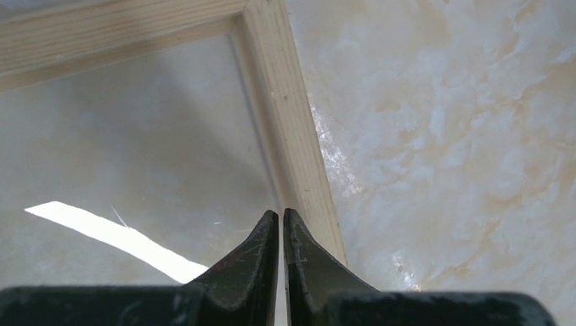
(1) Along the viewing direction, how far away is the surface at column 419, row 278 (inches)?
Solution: 8.0 inches
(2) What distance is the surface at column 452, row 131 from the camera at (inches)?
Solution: 7.1 inches
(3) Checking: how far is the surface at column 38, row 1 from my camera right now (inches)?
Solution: 5.0 inches
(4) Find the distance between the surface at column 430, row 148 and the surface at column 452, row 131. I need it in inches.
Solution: 0.6 inches
